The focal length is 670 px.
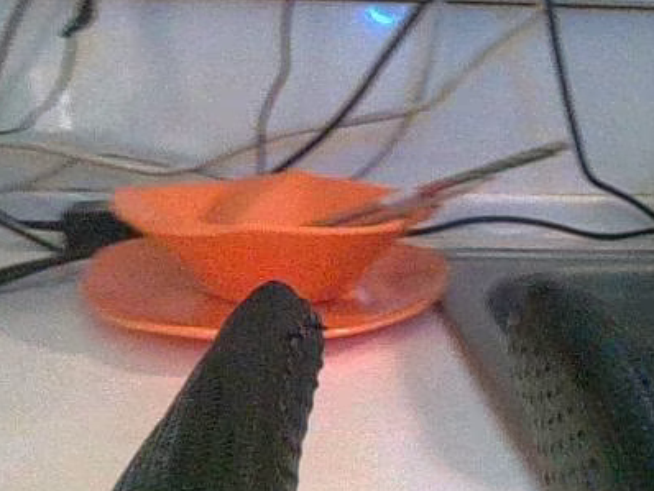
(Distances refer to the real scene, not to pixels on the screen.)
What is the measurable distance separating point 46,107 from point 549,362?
1.828 feet

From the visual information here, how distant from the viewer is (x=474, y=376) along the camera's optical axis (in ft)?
1.035

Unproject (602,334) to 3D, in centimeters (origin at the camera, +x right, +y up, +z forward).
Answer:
(3.3, -1.1, 7.9)

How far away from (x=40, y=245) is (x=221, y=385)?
50.2 centimetres

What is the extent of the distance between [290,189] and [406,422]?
25.6cm

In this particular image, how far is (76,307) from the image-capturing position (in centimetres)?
40.2

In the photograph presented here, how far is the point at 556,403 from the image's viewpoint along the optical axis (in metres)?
0.082

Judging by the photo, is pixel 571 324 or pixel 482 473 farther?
pixel 482 473

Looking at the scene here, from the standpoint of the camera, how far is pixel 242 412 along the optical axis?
6.9 cm

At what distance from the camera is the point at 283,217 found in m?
0.476

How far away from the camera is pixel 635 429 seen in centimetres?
6.4

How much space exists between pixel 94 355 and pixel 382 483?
0.178m

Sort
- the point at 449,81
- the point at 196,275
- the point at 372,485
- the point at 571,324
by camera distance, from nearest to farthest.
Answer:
1. the point at 571,324
2. the point at 372,485
3. the point at 196,275
4. the point at 449,81

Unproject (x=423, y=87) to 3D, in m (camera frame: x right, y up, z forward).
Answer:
(0.077, 0.126, 0.538)

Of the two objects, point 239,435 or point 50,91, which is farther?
point 50,91

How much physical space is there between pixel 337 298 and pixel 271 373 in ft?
1.075

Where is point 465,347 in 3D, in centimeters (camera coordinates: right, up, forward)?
(7.3, -5.4, 34.7)

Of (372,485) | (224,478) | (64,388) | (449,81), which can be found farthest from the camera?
(449,81)

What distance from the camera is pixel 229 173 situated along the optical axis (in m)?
0.563

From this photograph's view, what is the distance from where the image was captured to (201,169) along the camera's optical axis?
566 millimetres

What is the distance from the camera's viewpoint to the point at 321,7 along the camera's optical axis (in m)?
0.543

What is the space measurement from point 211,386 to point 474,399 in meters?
0.239

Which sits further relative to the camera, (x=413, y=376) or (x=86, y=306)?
(x=86, y=306)
